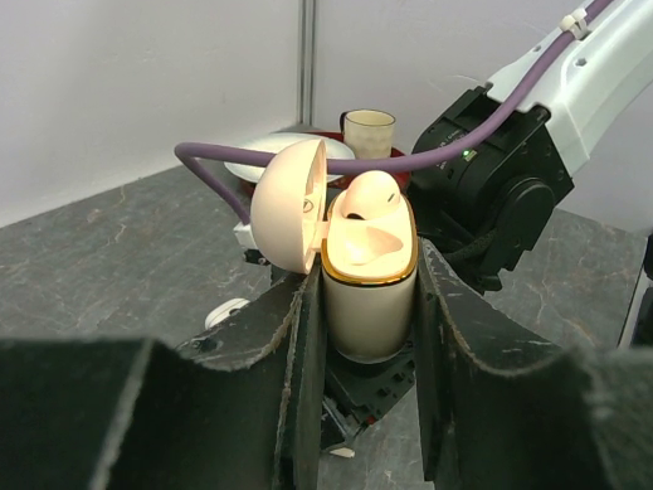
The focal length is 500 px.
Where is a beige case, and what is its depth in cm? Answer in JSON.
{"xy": [369, 256], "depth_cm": 11.4}
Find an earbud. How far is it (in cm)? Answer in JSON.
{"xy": [373, 197], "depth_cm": 12.8}
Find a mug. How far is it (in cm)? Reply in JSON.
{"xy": [366, 130], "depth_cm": 83.1}
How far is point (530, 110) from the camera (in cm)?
26.0
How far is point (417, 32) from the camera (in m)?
0.904
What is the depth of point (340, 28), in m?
0.993
